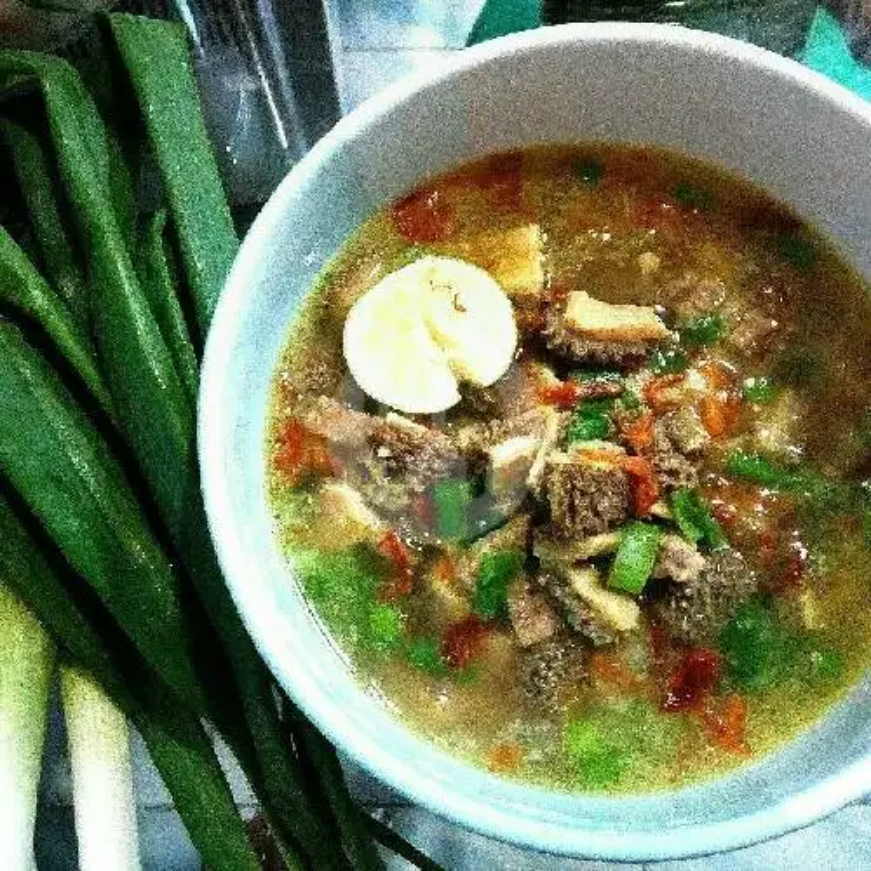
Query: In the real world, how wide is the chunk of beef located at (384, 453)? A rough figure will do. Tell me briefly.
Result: Around 22mm across.
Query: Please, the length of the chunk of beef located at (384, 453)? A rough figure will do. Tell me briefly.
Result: Looks like 40mm.
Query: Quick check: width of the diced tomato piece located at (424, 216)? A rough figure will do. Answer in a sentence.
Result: My estimate is 13mm.
